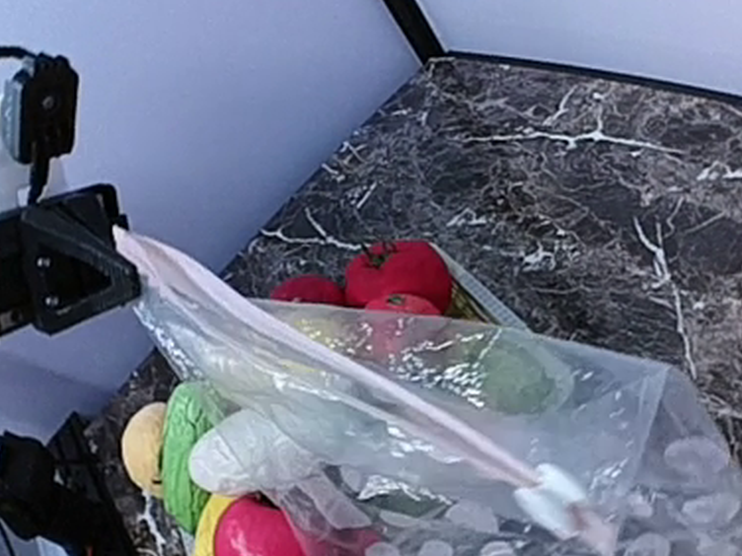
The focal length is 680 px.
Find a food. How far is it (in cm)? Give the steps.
Location: (409, 265)
Endpoints: (346, 271), (450, 278)
Apparent span = √((450 - 346)² + (278 - 271)²) = 104 px
Physical span ≈ 7.7 cm
Depth = focal length × physical span / apparent span = 680 × 7.7 / 104 = 50.3 cm
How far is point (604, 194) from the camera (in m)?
0.60
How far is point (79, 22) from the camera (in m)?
0.65
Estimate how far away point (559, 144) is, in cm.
67.2
